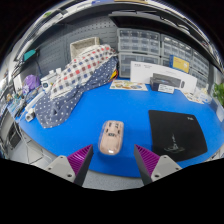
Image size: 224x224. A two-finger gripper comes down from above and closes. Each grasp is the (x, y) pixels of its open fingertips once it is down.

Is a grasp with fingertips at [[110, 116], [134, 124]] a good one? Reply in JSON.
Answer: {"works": false, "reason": "misses"}

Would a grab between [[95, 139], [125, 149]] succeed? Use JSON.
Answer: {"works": true}

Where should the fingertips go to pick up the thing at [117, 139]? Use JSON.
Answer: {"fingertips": [[96, 137], [127, 137]]}

